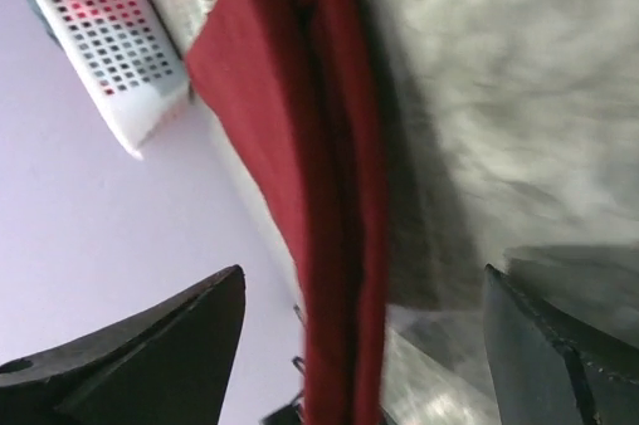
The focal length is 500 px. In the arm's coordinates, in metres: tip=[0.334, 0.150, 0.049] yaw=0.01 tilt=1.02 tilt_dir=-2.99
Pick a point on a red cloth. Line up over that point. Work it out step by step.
Red cloth: at (277, 60)
Going straight down, the gripper lands at: (461, 224)
Error right in the picture ≈ -0.057 m
Error up in the picture ≈ 0.040 m
Picture right, in the arm's axes = (cos(yaw), sin(yaw)) = (cos(0.01), sin(0.01)) = (1.000, 0.010)
Picture up, in the arm's axes = (-sin(yaw), cos(yaw)) = (-0.010, 1.000)
Move = error right · picture right + error up · picture up = -0.057 · (1.000, 0.010) + 0.040 · (-0.010, 1.000) = (-0.057, 0.039) m
Target = tip + move = (0.334, 0.150) + (-0.057, 0.039) = (0.277, 0.189) m
Length of the move = √((-0.057)² + 0.039²) = 0.069 m
Already lined up (within 0.02 m)? 0.069 ≥ 0.02, so no
